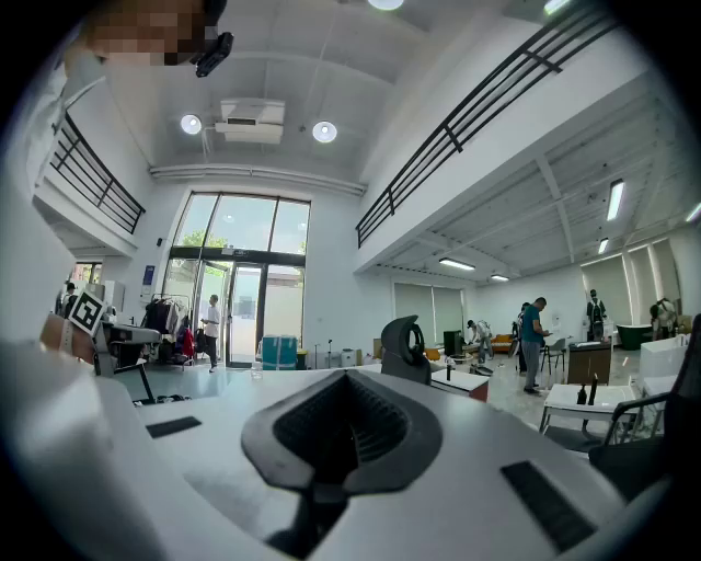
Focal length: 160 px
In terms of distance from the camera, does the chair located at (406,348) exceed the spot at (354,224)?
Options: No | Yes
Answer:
No
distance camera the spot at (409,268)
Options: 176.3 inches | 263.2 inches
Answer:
176.3 inches
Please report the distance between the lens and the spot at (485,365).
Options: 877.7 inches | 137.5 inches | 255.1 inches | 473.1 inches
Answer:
137.5 inches
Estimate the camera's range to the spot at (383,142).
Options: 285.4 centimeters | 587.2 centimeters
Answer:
285.4 centimeters
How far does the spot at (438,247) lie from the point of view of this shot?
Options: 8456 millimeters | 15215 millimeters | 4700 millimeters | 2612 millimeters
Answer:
2612 millimeters
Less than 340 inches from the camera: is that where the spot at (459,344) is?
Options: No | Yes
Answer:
Yes
